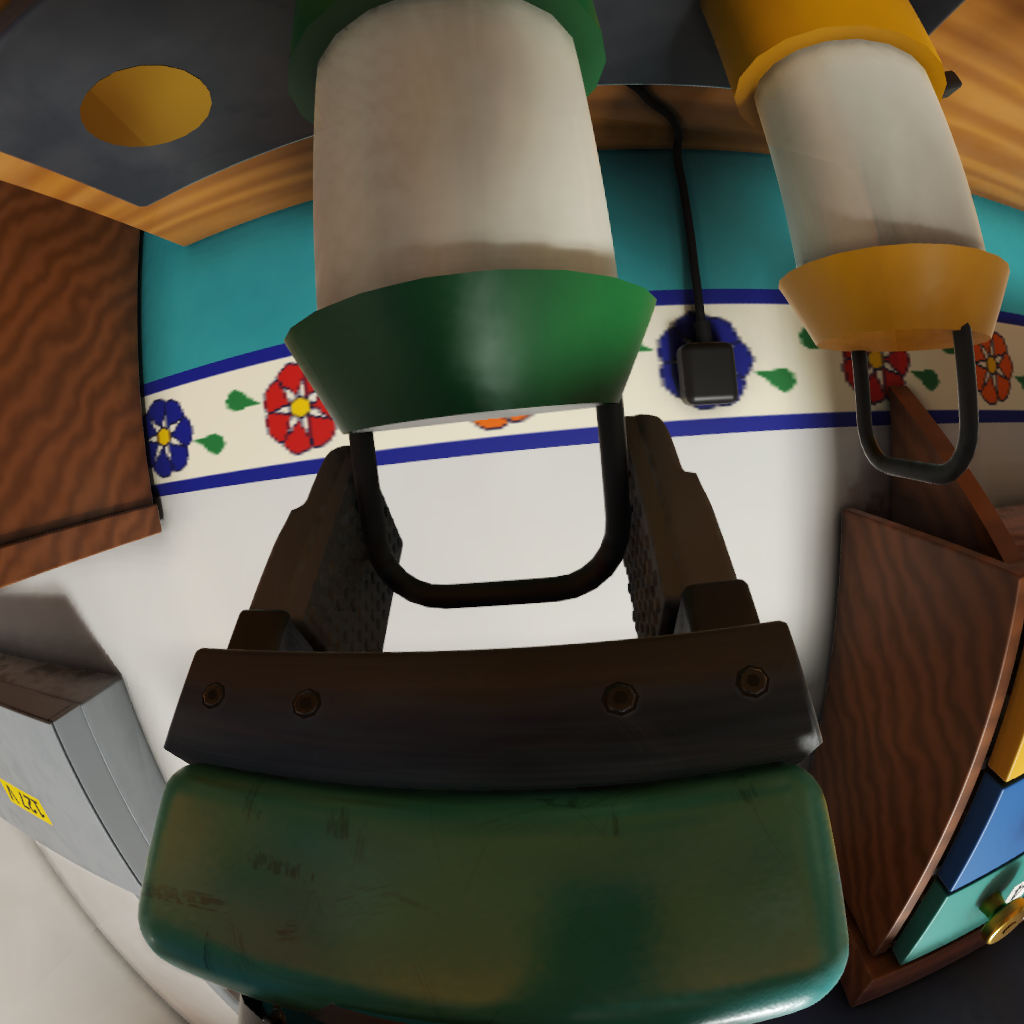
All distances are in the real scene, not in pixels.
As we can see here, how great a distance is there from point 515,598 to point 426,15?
126 millimetres

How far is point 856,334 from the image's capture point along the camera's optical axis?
0.360 ft

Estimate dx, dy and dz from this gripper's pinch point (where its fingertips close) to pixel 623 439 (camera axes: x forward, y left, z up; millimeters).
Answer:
(-27, -27, 9)

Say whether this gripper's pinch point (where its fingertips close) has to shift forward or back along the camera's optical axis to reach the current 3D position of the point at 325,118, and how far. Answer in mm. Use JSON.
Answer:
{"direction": "back", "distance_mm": 55}

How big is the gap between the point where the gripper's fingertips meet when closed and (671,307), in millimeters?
245

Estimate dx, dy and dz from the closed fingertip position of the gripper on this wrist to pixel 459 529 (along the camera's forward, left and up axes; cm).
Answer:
(21.6, 3.3, -1.9)

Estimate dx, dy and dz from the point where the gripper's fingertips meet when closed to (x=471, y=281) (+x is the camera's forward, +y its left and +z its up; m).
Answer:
(-0.064, 0.002, 0.026)

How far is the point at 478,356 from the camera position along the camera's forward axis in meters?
0.07

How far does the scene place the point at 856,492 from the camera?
31.7 cm

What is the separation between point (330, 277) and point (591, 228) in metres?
0.05

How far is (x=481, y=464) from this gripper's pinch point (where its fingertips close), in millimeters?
209

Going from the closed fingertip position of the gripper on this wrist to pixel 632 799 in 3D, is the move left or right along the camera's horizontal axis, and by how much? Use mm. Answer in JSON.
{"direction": "right", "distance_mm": 17}

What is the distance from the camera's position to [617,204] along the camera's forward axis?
0.30 m

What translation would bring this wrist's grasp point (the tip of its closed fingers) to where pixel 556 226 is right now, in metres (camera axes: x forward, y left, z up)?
(-0.056, -0.011, 0.041)

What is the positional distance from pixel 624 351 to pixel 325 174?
68 millimetres

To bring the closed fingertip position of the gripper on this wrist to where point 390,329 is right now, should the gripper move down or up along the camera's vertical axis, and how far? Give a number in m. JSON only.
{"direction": "up", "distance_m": 0.021}

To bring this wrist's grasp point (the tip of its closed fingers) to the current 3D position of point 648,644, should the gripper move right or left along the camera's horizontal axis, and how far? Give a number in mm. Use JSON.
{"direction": "right", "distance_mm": 22}

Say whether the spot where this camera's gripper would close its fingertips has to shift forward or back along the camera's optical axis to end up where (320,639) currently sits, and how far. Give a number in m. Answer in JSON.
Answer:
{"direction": "back", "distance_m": 0.041}

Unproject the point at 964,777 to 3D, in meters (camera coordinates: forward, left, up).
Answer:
(0.164, -0.239, -0.140)

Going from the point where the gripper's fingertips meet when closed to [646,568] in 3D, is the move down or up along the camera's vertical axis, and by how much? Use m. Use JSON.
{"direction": "down", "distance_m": 0.017}
